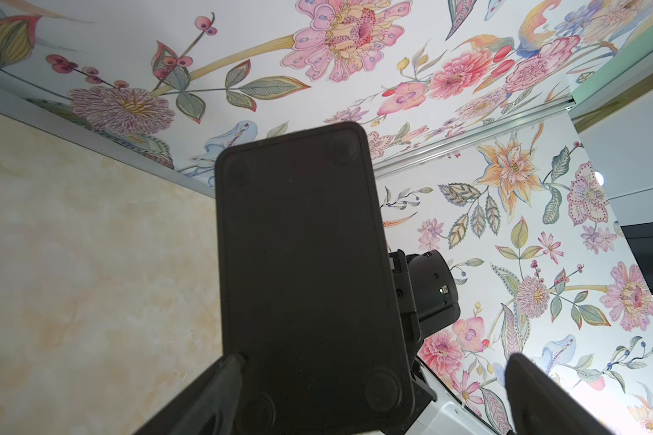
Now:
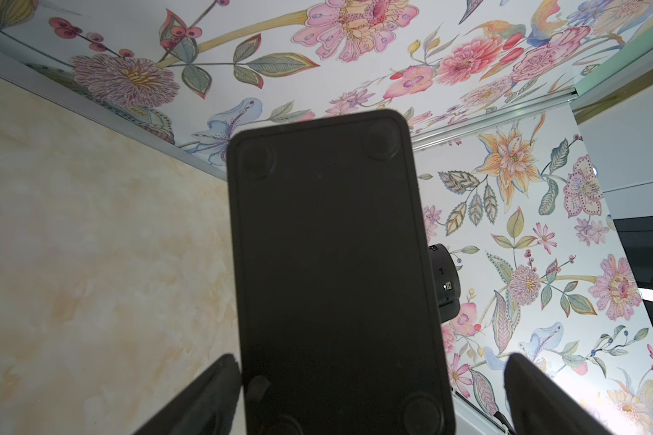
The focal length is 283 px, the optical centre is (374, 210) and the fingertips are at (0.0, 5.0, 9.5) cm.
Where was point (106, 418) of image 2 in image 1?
out of view
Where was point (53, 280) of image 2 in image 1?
[44, 305]
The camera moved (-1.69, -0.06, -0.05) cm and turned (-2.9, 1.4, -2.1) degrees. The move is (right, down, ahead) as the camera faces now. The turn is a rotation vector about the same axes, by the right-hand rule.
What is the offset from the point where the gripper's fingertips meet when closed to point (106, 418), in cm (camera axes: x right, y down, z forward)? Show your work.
Same point in image 1: out of view, so can't triangulate
Depth by eye ≈ 19.9 cm
Right of the camera ≈ -18.9 cm
Down from the camera ≈ 13.8 cm
From the fingertips = (right, down, depth) − fingertips = (-18.9, 13.8, 19.9) − (0.0, 5.0, 9.5) = (-18.9, 8.8, 10.4) cm
If I closed now, would that point be between the fingertips? no
